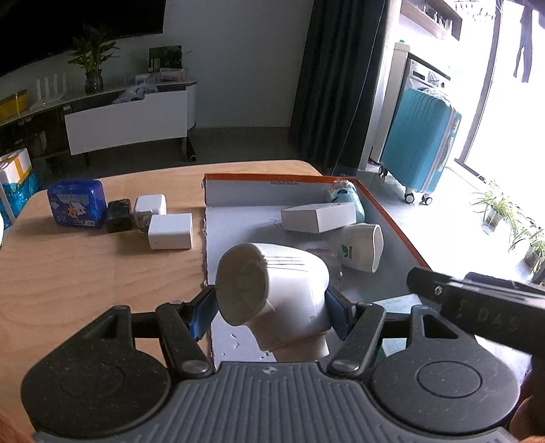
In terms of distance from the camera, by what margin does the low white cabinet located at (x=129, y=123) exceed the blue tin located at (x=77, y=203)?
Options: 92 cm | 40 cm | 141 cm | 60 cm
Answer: 60 cm
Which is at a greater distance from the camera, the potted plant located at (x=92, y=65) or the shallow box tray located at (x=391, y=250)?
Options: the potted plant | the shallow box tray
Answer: the potted plant
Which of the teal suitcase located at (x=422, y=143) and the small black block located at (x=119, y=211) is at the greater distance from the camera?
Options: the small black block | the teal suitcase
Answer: the teal suitcase
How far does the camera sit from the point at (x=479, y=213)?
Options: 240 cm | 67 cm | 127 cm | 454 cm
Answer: 127 cm
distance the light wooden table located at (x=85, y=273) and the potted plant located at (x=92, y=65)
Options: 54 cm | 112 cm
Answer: 112 cm
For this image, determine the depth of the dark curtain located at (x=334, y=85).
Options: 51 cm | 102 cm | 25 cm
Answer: 102 cm
